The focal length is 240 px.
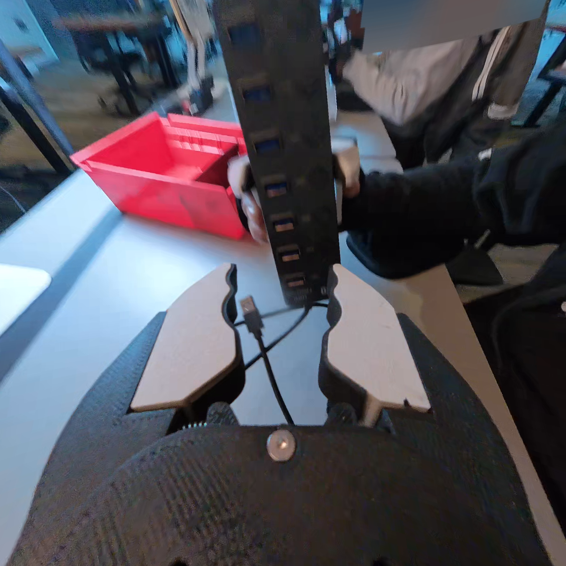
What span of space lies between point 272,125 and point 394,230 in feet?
0.953

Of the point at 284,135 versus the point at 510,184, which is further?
the point at 510,184

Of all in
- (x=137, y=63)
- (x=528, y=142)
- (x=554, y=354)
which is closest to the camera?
(x=554, y=354)

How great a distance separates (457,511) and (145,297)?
0.379 m

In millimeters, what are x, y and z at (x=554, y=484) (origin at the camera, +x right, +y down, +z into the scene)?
(242, 179, 211)

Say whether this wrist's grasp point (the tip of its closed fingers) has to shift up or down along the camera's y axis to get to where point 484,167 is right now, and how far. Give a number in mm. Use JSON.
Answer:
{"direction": "up", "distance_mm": 150}

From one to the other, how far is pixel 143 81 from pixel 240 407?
16.177 ft

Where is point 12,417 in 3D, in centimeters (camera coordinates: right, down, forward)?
(-28.4, 14.2, 24.9)

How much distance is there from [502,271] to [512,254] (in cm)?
17.6

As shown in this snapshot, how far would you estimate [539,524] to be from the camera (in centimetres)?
19.9

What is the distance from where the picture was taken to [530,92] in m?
2.746

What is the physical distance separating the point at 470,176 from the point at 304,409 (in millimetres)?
379

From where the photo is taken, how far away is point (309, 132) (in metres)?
0.126

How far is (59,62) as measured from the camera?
4.201 m

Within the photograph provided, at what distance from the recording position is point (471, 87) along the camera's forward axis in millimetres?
697

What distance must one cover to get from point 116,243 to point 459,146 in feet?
3.464

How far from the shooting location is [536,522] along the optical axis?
0.656 feet

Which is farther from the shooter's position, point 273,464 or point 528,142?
point 528,142

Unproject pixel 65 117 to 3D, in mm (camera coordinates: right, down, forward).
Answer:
(-2494, -1897, 2716)

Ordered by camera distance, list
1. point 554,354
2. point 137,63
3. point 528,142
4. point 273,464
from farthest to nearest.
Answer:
1. point 137,63
2. point 528,142
3. point 554,354
4. point 273,464

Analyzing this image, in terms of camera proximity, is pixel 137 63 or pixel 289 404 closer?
pixel 289 404

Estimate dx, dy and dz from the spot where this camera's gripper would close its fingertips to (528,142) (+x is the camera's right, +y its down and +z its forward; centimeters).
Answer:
(30.6, -16.6, 15.1)

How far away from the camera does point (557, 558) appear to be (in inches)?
7.39

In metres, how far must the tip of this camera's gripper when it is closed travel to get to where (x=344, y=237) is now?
0.300

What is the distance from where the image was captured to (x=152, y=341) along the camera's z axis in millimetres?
79

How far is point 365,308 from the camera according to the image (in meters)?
0.094

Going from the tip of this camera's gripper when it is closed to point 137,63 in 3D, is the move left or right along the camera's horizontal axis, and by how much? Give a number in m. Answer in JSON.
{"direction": "left", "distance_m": 1.693}
